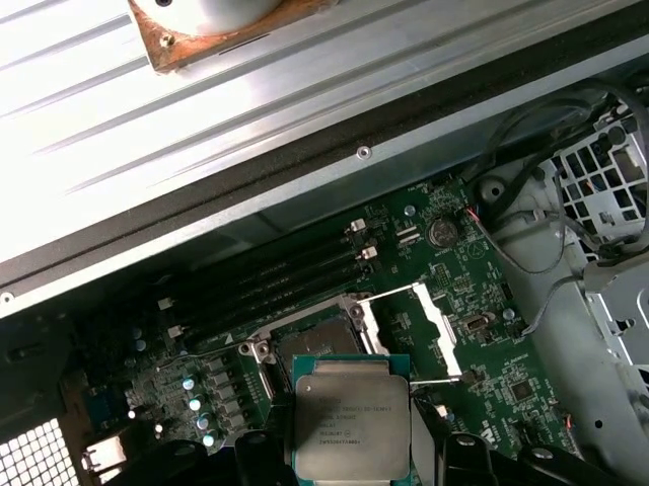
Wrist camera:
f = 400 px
Is the surface at column 63, row 141 more than 750mm from where the picture was taken? -> no
Is the surface at column 610, row 469 more than 100mm from where the picture was taken? -> yes
Is the surface at column 384, row 370 more than 400mm from where the picture was taken? -> no
